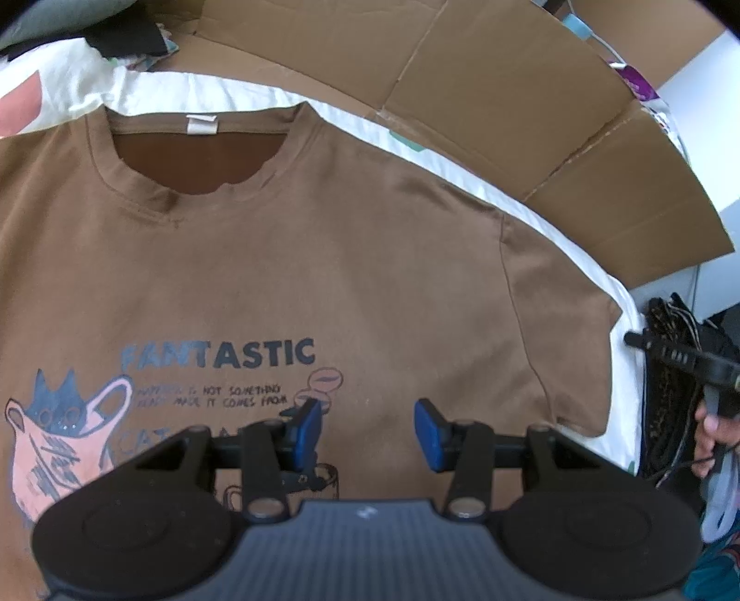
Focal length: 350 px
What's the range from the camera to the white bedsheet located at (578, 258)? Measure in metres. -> around 0.349 metres
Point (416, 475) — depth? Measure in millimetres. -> around 184 millimetres
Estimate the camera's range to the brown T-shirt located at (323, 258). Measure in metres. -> around 0.213 metres
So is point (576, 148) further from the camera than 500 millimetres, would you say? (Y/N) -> N
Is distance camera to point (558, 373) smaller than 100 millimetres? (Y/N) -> N
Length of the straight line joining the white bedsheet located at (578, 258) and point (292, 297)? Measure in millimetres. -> around 339 millimetres
